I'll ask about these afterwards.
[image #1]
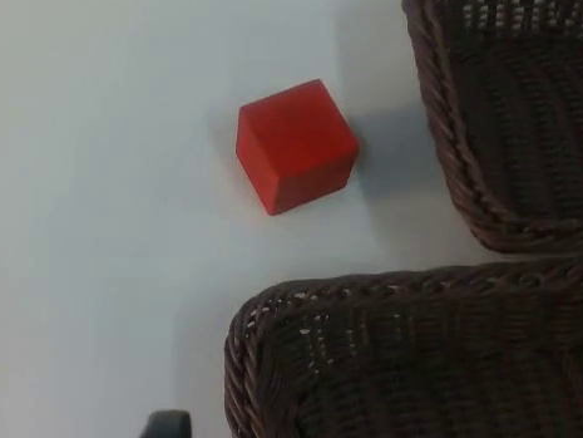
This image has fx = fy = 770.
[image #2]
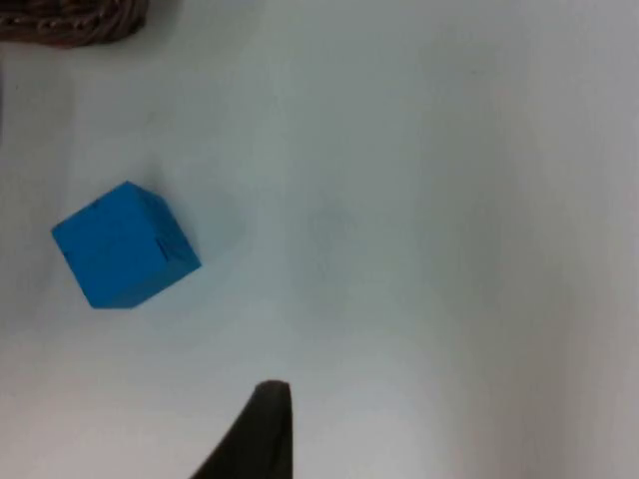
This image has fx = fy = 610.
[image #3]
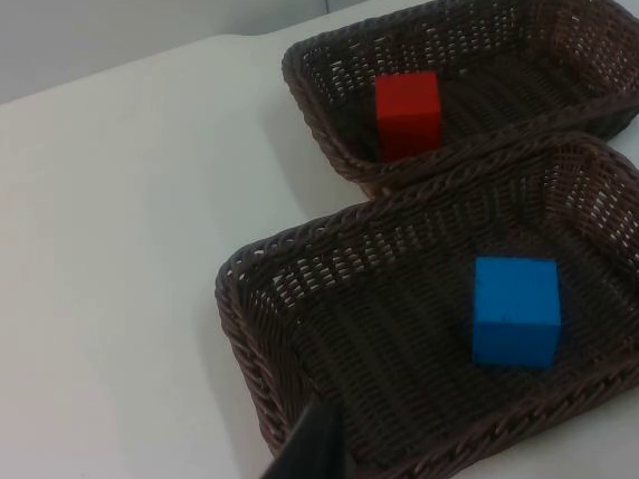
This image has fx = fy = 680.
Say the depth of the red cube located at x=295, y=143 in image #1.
~40.9 centimetres
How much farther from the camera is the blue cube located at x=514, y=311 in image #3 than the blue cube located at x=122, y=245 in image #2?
9.1 centimetres
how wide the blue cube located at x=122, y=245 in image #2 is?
~6.4 centimetres
